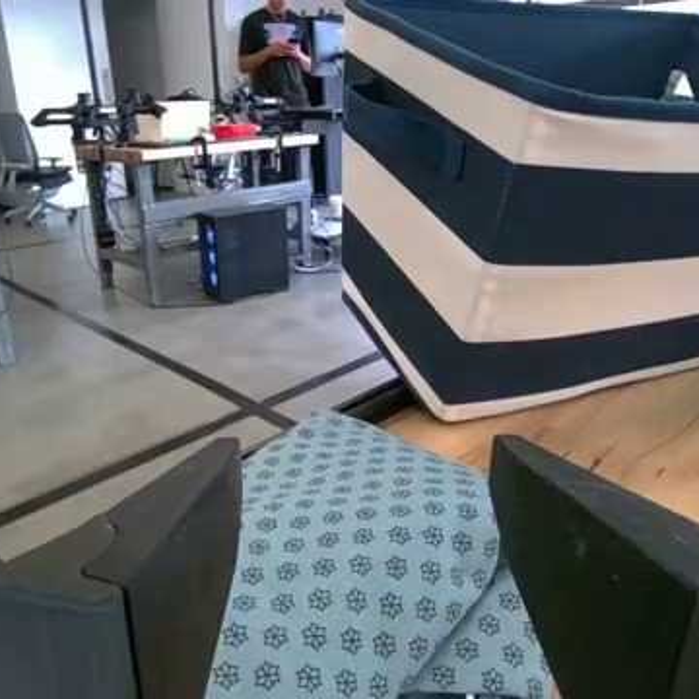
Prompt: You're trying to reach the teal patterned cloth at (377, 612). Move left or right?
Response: Right.

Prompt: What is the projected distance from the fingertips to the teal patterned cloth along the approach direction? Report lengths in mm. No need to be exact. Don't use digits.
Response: One hundred three millimetres.

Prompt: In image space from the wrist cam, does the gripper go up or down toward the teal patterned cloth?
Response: Down.

